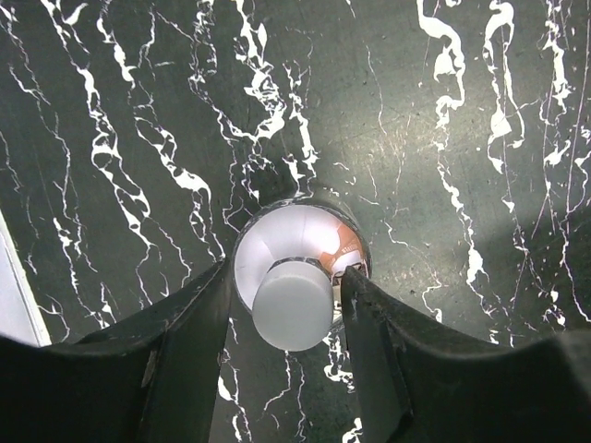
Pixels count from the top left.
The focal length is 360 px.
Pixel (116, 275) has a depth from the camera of 31.9 centimetres.
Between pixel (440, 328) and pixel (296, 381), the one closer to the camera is pixel (440, 328).
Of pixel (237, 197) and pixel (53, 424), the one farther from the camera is pixel (237, 197).
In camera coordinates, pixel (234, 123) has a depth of 28.8 centimetres.
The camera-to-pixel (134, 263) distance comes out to 31.5 centimetres.
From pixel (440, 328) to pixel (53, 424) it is 7.5 centimetres.
